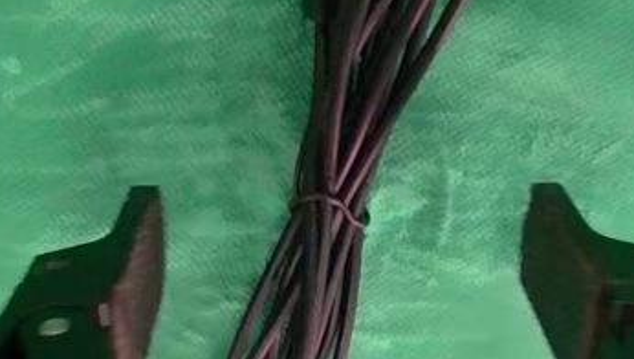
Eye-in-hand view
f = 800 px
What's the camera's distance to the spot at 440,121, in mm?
152 millimetres
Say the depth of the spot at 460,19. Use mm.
143 millimetres
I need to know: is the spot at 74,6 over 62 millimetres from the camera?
yes
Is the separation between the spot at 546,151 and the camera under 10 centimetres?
no
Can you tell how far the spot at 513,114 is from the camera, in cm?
15.3 centimetres
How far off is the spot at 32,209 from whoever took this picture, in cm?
14.9 centimetres
